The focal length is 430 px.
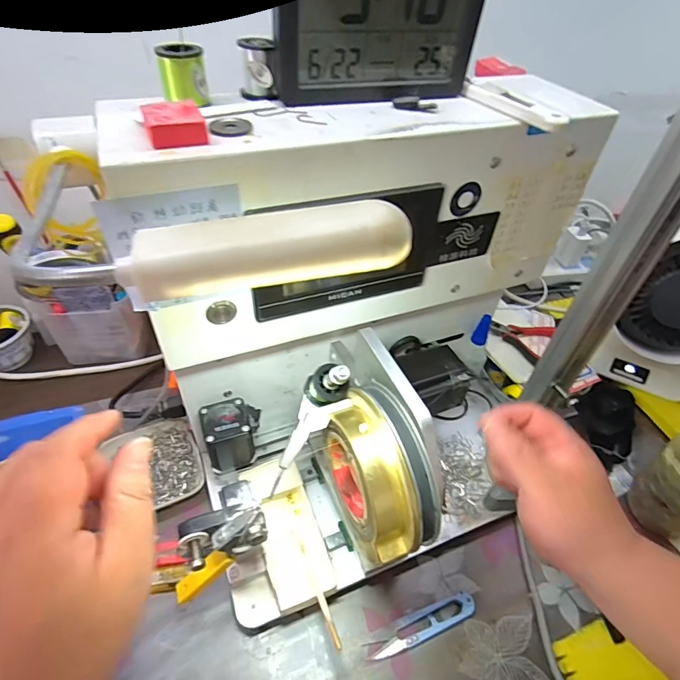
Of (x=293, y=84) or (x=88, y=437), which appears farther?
(x=293, y=84)

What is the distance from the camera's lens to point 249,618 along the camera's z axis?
35.9cm

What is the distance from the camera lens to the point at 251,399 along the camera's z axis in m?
0.436

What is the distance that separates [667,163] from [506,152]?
0.093 m

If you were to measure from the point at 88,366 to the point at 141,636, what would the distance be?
1.109 ft

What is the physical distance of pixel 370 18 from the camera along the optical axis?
261mm

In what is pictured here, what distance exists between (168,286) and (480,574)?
0.415m

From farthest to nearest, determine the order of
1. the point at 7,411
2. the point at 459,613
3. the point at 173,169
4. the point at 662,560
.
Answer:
1. the point at 7,411
2. the point at 459,613
3. the point at 662,560
4. the point at 173,169

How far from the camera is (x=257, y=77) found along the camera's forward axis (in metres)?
0.277

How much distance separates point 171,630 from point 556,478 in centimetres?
33.6

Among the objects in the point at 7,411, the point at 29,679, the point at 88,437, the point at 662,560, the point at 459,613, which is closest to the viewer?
the point at 29,679

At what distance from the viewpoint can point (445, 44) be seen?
0.944 feet

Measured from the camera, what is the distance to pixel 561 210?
365mm

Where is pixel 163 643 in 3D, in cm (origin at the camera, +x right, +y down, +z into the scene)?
(-14.8, 25.3, 35.9)

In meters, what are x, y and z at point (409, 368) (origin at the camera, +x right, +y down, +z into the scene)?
(0.069, 0.028, 0.430)

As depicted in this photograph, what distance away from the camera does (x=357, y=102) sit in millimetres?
294

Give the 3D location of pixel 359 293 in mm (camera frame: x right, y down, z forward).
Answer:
(15, -35, 328)

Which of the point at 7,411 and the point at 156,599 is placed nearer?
the point at 156,599

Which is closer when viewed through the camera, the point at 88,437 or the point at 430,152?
the point at 88,437

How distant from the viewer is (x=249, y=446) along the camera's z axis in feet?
1.317

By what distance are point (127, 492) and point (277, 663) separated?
26.0 cm

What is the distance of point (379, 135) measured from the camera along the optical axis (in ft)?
0.838

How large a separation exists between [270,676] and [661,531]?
394mm
